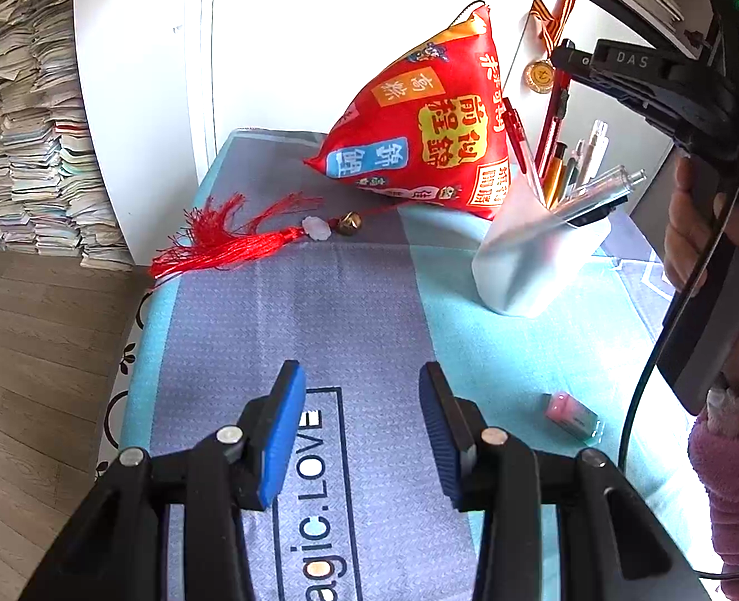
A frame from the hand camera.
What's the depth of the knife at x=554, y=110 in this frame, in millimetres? Approx. 179mm.
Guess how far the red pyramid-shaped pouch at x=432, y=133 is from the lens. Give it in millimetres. Approx. 215mm.
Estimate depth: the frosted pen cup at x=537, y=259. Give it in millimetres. Approx. 198mm.
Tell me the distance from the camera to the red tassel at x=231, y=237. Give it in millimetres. Approx. 232mm.
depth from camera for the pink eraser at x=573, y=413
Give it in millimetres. Approx. 188mm.
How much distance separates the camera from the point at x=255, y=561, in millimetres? Approx. 120mm.
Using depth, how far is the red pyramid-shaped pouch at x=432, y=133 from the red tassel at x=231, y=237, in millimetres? Approx. 162mm.
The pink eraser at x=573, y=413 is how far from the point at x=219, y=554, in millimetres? Approx. 220mm.
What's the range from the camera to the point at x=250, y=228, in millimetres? Approx. 247mm.
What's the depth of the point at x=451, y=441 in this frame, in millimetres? Approx. 77mm.
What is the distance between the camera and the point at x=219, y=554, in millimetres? Approx. 40mm.
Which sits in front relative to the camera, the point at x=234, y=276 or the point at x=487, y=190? The point at x=234, y=276.
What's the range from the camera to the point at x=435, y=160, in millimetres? Approx. 231mm.
